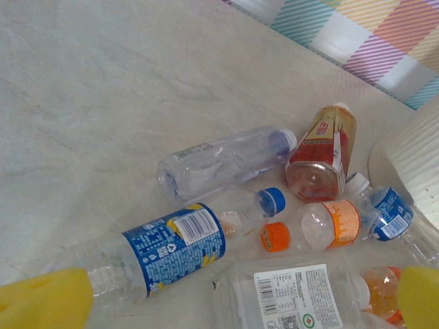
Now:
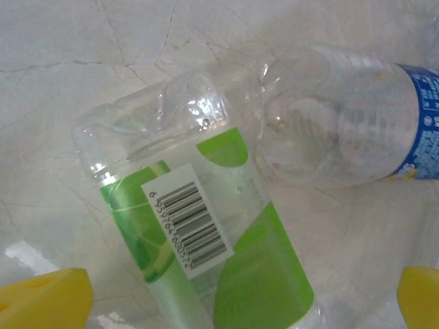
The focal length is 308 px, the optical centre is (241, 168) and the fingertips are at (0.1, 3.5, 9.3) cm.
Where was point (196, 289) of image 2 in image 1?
out of view
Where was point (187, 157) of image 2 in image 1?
out of view
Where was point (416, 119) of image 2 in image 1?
[137, 263]
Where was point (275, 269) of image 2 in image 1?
out of view
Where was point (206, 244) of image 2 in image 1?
out of view
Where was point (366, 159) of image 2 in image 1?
[123, 296]
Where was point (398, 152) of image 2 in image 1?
[140, 282]
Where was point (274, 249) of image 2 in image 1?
out of view
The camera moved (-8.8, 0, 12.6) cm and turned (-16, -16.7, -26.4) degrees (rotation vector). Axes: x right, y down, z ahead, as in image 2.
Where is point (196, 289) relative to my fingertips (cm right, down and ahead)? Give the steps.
Match in image 1: out of view, so can't triangulate
Depth ≈ 9.7 cm
Right of the camera = (x − centre x) × depth ÷ focal length = (196 − 241) × 9.7 ÷ 308 = -1.4 cm
Down from the camera = (y − centre y) × depth ÷ focal length = (289 − 168) × 9.7 ÷ 308 = 3.8 cm
From the fingertips = (right, down, depth) − fingertips = (-1.4, 3.8, 9.7) − (0.1, 3.5, 9.3) = (-1.5, 0.3, 0.4) cm
Between the fingers? yes
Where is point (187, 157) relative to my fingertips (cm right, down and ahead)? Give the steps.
Match in image 1: out of view, so can't triangulate
Depth ≈ 9.9 cm
Right of the camera = (x − centre x) × depth ÷ focal length = (187 − 241) × 9.9 ÷ 308 = -1.7 cm
Down from the camera = (y − centre y) × depth ÷ focal length = (157 − 168) × 9.9 ÷ 308 = -0.4 cm
From the fingertips = (right, down, depth) − fingertips = (-1.7, -0.4, 9.9) − (0.1, 3.5, 9.3) = (-1.8, -3.9, 0.6) cm
Between the fingers? no
